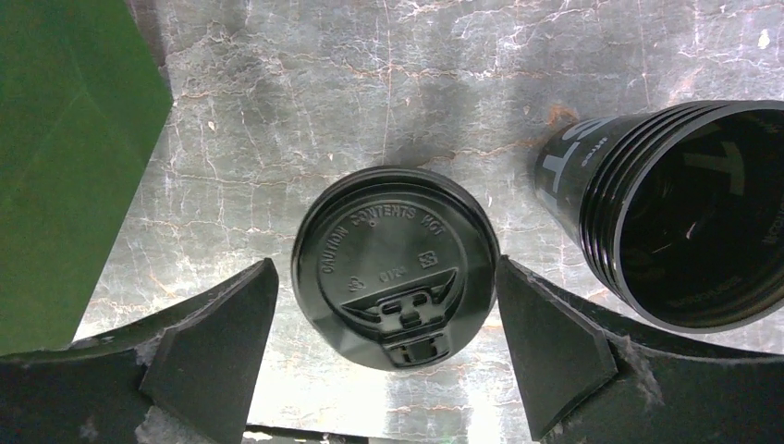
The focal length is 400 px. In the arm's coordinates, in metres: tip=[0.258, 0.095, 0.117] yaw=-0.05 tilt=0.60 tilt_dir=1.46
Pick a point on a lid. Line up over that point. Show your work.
Lid: at (396, 244)
Spot straight below the gripper: (385, 268)
Offset right in the image ≈ 0.004 m
Offset up in the image ≈ 0.009 m
Image right, in the arm's axes = (cos(yaw), sin(yaw)) = (cos(-0.05), sin(-0.05)) = (0.999, -0.050)
Image up, in the arm's axes = (-sin(yaw), cos(yaw)) = (0.050, 0.999)
Move = offset right × image right + offset up × image up = 0.004 × (0.999, -0.050) + 0.009 × (0.050, 0.999) = (0.004, 0.009) m
Goal = tip + move = (0.258, 0.095) + (0.004, 0.009) = (0.262, 0.104) m
Length of the move = √(0.004² + 0.009²) = 0.010 m
Lined up to begin with (within 0.02 m)? 0.010 < 0.02, so yes
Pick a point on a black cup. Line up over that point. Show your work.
Black cup: at (660, 182)
Spot straight below the gripper: (385, 268)
Offset right in the image ≈ 0.155 m
Offset up in the image ≈ 0.017 m
Image right, in the arm's axes = (cos(yaw), sin(yaw)) = (cos(-0.05), sin(-0.05)) = (0.999, -0.050)
Image up, in the arm's axes = (-sin(yaw), cos(yaw)) = (0.050, 0.999)
Move = offset right × image right + offset up × image up = 0.155 × (0.999, -0.050) + 0.017 × (0.050, 0.999) = (0.156, 0.009) m
Goal = tip + move = (0.258, 0.095) + (0.156, 0.009) = (0.414, 0.104) m
Length of the move = √(0.156² + 0.009²) = 0.156 m
Lined up to begin with (within 0.02 m)? 0.156 ≥ 0.02, so no
